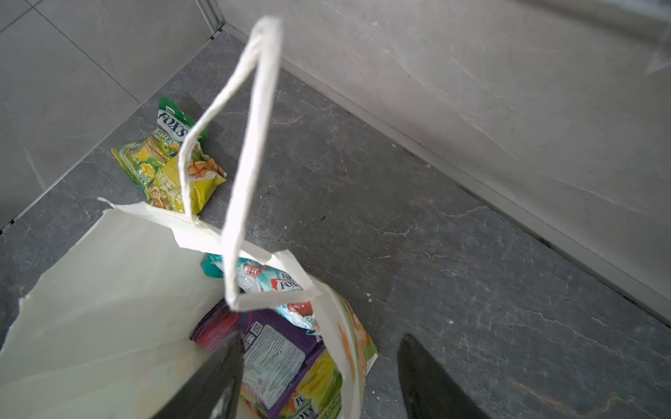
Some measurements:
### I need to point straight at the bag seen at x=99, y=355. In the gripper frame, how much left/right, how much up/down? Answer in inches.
6.7 inches to the left, then 3.5 inches down

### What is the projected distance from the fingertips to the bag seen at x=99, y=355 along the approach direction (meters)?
0.055 meters

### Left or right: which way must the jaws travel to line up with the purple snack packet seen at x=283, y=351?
left

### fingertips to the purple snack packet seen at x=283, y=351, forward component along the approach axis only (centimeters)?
10.7 centimeters

